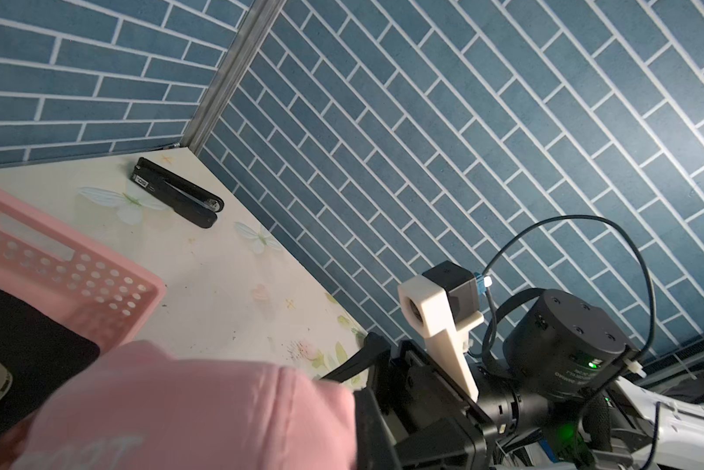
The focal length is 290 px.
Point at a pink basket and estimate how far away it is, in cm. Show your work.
Position in the image: (9, 248)
Opposite edges: (15, 296), (56, 219)
Size in the image = √((56 - 15)² + (296 - 219)²) = 87 px
Physical size ≈ 9.0 cm
Depth = focal length · physical size / size in the image = 290 · 9.0 / 87 = 30.0 cm
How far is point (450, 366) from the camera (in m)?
0.197
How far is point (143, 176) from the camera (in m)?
0.492
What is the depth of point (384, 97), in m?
0.575
